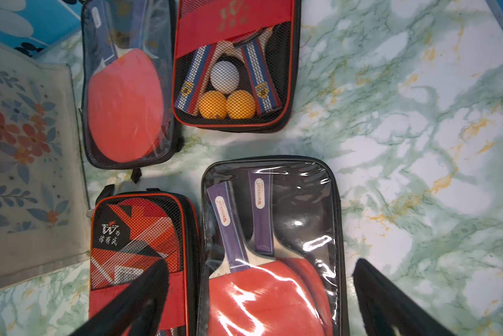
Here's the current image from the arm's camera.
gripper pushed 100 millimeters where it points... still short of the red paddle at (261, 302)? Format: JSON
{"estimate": false}

